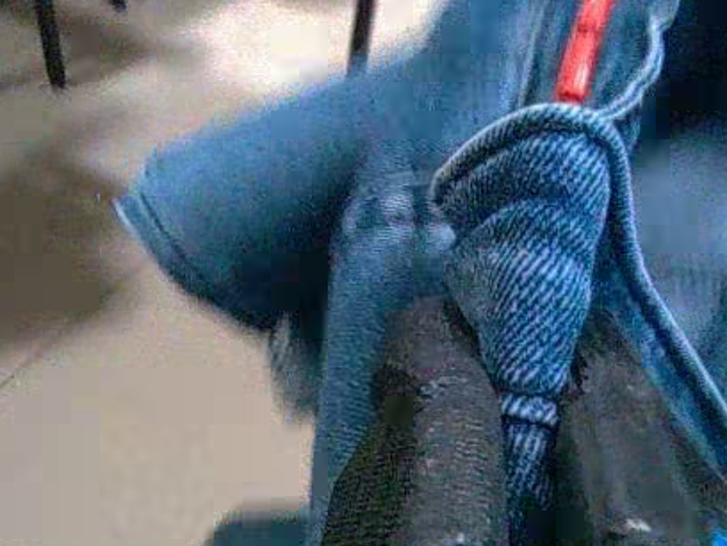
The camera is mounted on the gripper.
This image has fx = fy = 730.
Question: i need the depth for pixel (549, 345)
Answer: Around 2.7 inches

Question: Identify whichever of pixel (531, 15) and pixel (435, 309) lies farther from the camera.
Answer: Pixel (531, 15)

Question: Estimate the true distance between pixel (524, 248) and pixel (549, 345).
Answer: Around 0.4 inches

